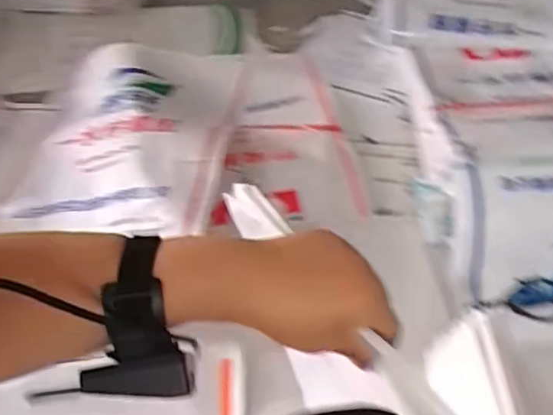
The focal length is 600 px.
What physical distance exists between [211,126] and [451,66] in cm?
70.6

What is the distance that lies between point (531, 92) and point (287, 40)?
3.084 ft

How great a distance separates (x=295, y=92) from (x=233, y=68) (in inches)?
7.66

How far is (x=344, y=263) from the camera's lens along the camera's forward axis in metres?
0.430

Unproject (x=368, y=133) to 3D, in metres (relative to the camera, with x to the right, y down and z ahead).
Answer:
(0.262, -0.209, 1.651)

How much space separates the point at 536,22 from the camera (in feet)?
5.257

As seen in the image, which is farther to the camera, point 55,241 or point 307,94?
point 307,94

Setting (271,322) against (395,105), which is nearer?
(271,322)

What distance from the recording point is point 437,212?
118.0 centimetres

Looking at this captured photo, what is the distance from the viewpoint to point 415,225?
1239 mm

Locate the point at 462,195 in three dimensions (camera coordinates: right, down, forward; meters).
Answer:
(0.366, -0.024, 1.134)

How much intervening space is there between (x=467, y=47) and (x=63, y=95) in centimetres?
111.8

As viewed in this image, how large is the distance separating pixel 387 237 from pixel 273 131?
361 millimetres

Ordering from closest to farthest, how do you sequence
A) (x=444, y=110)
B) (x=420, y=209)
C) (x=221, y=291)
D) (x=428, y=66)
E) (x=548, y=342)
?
(x=221, y=291) → (x=548, y=342) → (x=420, y=209) → (x=444, y=110) → (x=428, y=66)

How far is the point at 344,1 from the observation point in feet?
7.038

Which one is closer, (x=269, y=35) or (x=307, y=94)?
(x=307, y=94)

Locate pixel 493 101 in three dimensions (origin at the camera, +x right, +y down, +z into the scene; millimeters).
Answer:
(501, -245, 1319)

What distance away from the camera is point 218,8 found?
2.316 meters

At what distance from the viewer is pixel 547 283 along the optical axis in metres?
1.085

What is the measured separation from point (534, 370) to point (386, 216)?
45.4 cm

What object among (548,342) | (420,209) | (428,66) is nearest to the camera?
(548,342)

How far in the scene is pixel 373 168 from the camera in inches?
54.84

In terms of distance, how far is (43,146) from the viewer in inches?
56.47
